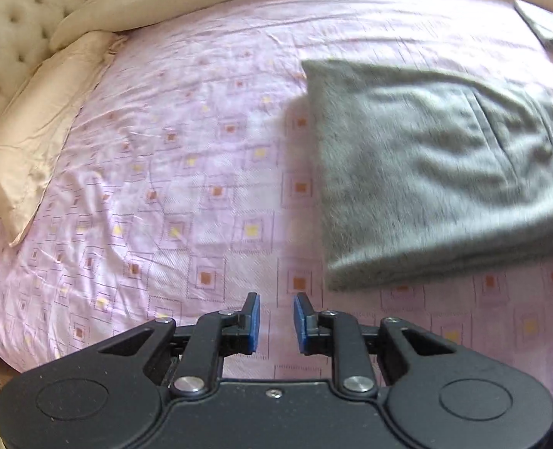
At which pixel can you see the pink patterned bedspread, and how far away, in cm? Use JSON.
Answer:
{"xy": [156, 173], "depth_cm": 31.7}

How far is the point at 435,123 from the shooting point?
0.23 metres

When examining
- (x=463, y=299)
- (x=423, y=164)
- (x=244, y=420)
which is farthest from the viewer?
(x=423, y=164)

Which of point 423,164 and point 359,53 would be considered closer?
point 423,164

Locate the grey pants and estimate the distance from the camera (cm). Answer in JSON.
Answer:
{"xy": [426, 166], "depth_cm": 21.7}

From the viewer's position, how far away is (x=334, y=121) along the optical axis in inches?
9.97

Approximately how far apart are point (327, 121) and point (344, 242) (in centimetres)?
11.8

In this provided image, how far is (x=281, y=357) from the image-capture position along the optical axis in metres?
0.20

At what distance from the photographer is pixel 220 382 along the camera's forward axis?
0.06 metres

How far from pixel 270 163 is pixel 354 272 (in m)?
0.14

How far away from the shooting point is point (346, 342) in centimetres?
8.1

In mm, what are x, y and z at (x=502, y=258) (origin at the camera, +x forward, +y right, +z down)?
(181, 184, 26)

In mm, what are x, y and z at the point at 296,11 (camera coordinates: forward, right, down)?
(443, 38, -409)

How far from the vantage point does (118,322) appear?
24.3 centimetres

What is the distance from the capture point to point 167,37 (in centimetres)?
53.9

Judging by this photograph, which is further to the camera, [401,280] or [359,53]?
[359,53]

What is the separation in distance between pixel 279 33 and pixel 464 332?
1.578ft

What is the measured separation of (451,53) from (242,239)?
38.5 cm

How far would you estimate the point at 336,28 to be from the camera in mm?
379
